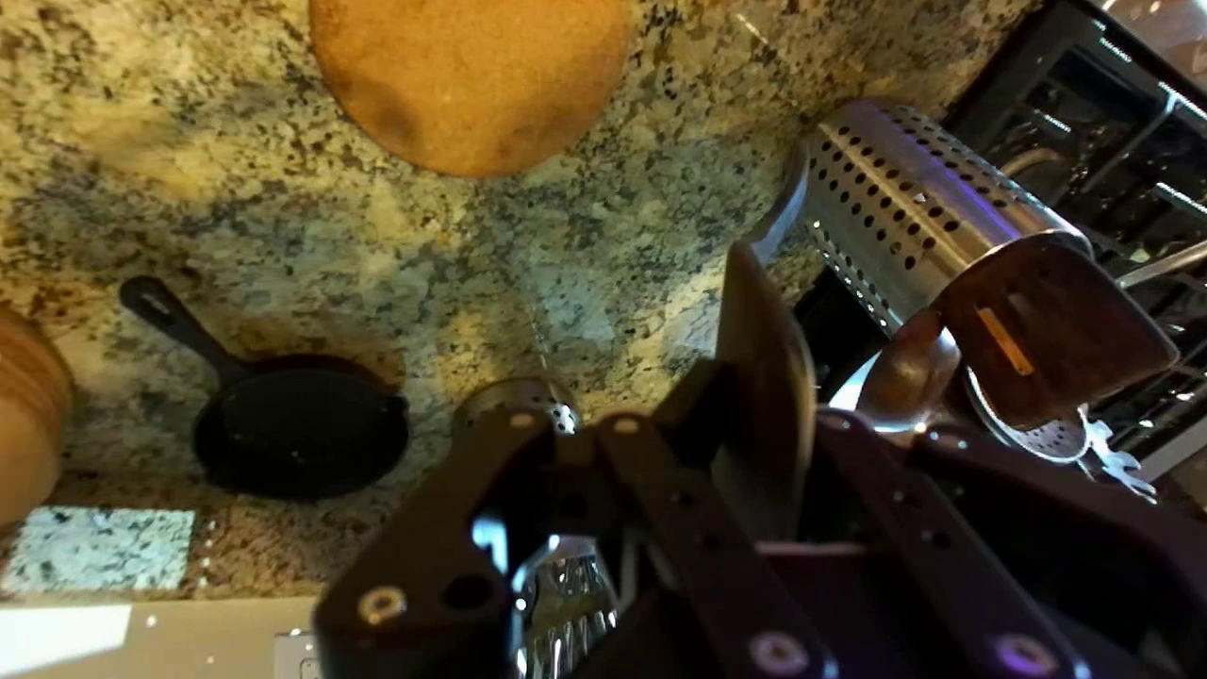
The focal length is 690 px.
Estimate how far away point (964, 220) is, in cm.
40.1
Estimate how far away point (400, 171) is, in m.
0.443
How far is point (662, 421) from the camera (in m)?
0.137
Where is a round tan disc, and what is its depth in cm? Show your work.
Position in the image: (475, 81)
Edges: (330, 88), (614, 88)
Apparent size = 614 − 330 = 284 px
Physical size ≈ 16.7 cm
Distance from the camera = focal length × physical size / apparent size = 690 × 16.7 / 284 = 40.6 cm
